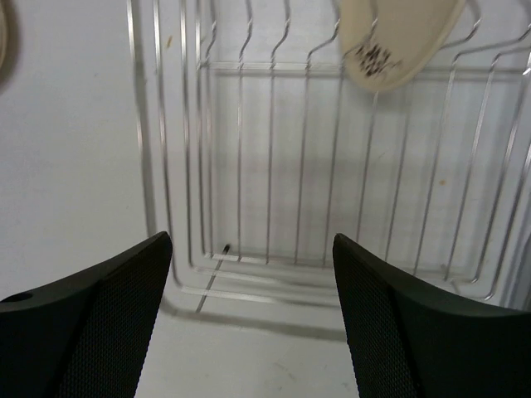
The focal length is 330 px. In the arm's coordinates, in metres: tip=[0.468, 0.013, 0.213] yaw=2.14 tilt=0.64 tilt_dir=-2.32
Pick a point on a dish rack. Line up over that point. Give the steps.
Dish rack: at (299, 157)
Spot straight below the gripper: (294, 170)
Error right in the image: about 0.004 m
Error up in the image: about 0.013 m
Image right, in the arm's axes = (cos(yaw), sin(yaw)) = (cos(2.14), sin(2.14)) = (-0.539, 0.842)
Image up, in the arm's axes = (-sin(yaw), cos(yaw)) = (-0.842, -0.539)
Move = error right * image right + error up * image up = 0.004 * (-0.539, 0.842) + 0.013 * (-0.842, -0.539) = (-0.013, -0.004) m
Goal = tip + move = (0.468, 0.013) + (-0.013, -0.004) = (0.455, 0.009) m
Length of the move = sqrt((-0.013)^2 + (-0.004)^2) = 0.014 m
Lined up before the move (within 0.02 m)? 0.014 < 0.02, so yes
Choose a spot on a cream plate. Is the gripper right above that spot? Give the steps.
Cream plate: at (413, 28)
Spot straight below the gripper: (294, 170)
Error right in the image: about 0.082 m
Error up in the image: about 0.110 m
Image right, in the arm's axes = (cos(yaw), sin(yaw)) = (cos(2.14), sin(2.14)) = (-0.539, 0.842)
Image up, in the arm's axes = (-sin(yaw), cos(yaw)) = (-0.842, -0.539)
Move = error right * image right + error up * image up = 0.082 * (-0.539, 0.842) + 0.110 * (-0.842, -0.539) = (-0.137, 0.010) m
Goal = tip + move = (0.468, 0.013) + (-0.137, 0.010) = (0.331, 0.023) m
Length of the move = sqrt((-0.137)^2 + 0.010^2) = 0.137 m
Lined up (within 0.02 m)? 0.137 >= 0.02, so no
